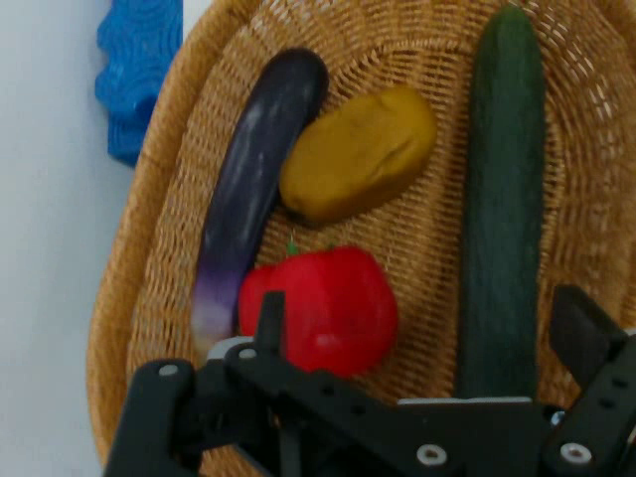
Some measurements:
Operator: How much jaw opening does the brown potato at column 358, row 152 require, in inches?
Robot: 2.3in
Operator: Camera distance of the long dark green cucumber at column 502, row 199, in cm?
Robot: 28.5cm
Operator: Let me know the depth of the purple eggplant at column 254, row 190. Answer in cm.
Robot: 35.5cm
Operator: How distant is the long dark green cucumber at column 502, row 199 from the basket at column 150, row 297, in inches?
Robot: 7.9in
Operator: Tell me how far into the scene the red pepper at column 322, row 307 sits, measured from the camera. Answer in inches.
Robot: 11.9in
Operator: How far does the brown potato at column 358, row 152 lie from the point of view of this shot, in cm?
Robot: 30.8cm
